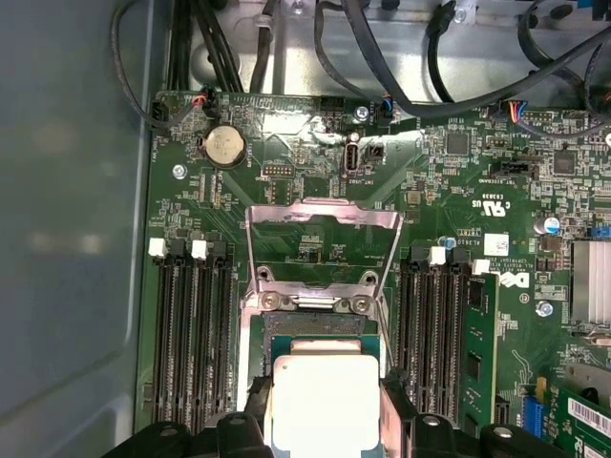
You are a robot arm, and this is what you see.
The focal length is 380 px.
Say how far the coin battery located at (x=225, y=144) is from the cpu located at (x=323, y=401).
A. 8.5 inches
B. 5.2 inches
C. 1.9 inches
D. 3.1 inches
Answer: B. 5.2 inches
Say the depth of the socket.
A. 7.6 inches
B. 2.4 inches
C. 5.1 inches
D. 3.5 inches
Answer: A. 7.6 inches
whats closer to the camera the cpu or the coin battery
A. the coin battery
B. the cpu
Answer: B. the cpu
Would you say the coin battery is wider than 1.8 inches?
A. No
B. Yes
Answer: A. No
